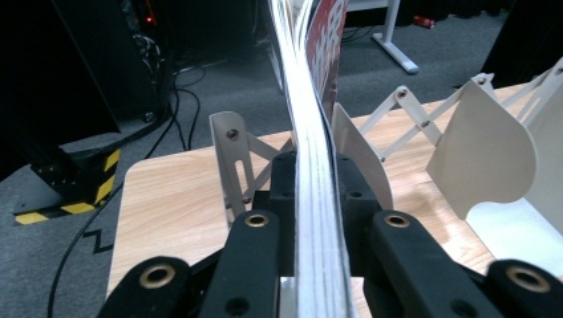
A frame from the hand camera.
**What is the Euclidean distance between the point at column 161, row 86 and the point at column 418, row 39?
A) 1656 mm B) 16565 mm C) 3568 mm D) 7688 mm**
A

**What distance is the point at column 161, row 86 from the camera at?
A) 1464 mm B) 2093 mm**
A

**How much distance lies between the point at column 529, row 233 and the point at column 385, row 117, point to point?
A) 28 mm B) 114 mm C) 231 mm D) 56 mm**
C

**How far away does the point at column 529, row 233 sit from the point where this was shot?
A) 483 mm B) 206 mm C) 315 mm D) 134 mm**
C

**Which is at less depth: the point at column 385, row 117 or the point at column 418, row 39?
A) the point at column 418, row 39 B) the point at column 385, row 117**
B

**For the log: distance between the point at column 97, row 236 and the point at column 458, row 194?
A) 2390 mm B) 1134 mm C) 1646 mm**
B

